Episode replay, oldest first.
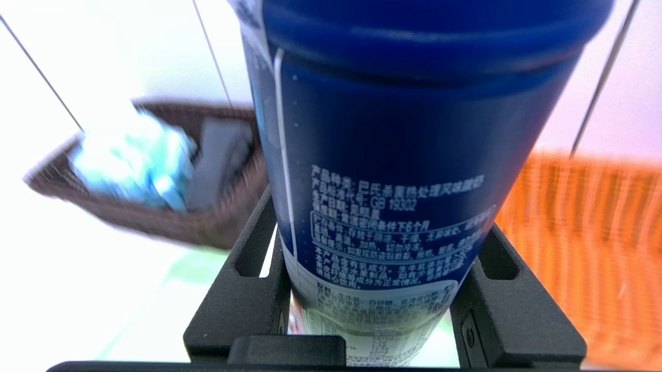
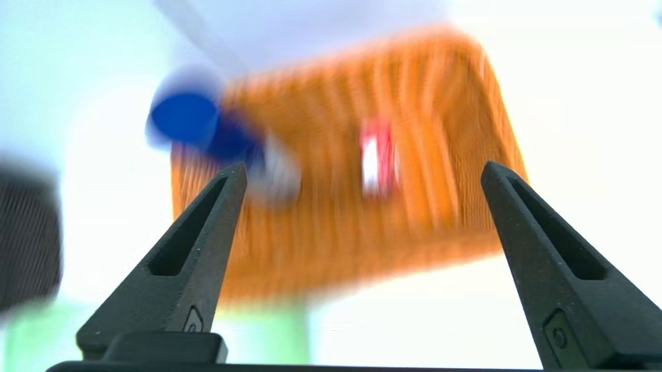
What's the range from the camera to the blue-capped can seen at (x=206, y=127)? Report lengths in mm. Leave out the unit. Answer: 182
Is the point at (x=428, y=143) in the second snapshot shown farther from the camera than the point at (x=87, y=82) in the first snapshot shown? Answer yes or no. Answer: No.
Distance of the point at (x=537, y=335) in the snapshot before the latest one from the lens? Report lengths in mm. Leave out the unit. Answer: 66
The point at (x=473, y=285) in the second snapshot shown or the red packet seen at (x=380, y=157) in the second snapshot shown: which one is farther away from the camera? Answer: point at (x=473, y=285) in the second snapshot shown
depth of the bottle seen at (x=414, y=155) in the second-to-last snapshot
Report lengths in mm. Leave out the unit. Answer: 45
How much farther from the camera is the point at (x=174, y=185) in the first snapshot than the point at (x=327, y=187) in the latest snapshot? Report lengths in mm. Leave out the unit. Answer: 69
